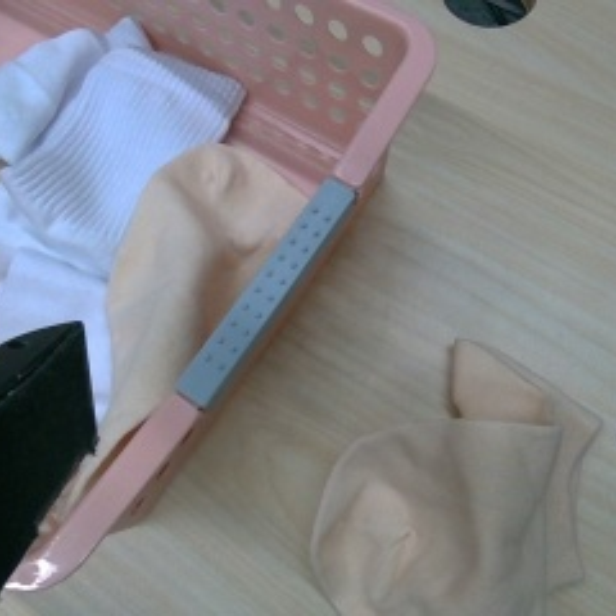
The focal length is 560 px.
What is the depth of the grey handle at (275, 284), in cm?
16.6
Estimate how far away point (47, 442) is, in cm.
7.8
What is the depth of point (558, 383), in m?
0.23
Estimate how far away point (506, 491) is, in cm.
21.8
